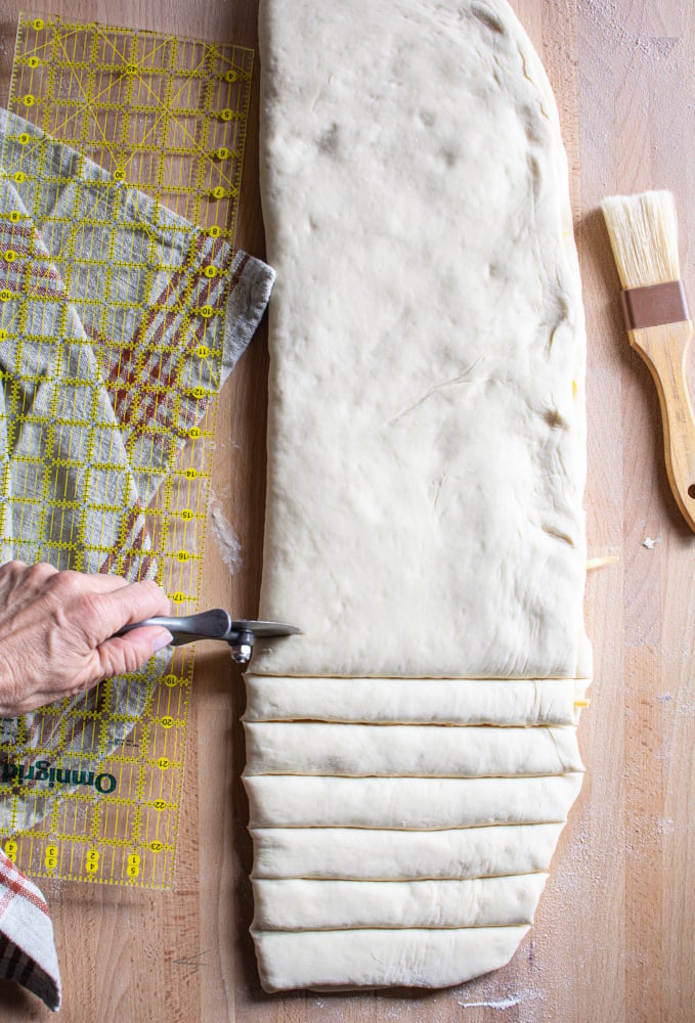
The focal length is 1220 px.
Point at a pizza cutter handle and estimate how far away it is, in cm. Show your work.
Location: (189, 626)
Opposite edges: (119, 629), (230, 624)
Span in pixels = √((230 − 119)² + (629 − 624)²) = 111 px
Real span ≈ 6.5 cm
Depth = focal length × real span ÷ span in pixels = 1220 × 6.5 ÷ 111 = 71.4 cm
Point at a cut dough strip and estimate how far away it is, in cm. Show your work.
Location: (416, 702)
Opposite edges: (247, 699), (581, 699)
Span in pixels = 581 − 247 = 334 px
Real span ≈ 21.0 cm
Depth = focal length × real span ÷ span in pixels = 1220 × 21.0 ÷ 334 = 76.7 cm
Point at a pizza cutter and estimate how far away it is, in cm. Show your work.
Location: (216, 630)
Opposite edges: (124, 626), (296, 634)
Span in pixels = √((296 − 124)² + (634 − 626)²) = 172 px
Real span ≈ 10.0 cm
Depth = focal length × real span ÷ span in pixels = 1220 × 10.0 ÷ 172 = 70.9 cm
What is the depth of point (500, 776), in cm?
77.2
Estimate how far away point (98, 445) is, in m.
0.793
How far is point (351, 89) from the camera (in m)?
0.811
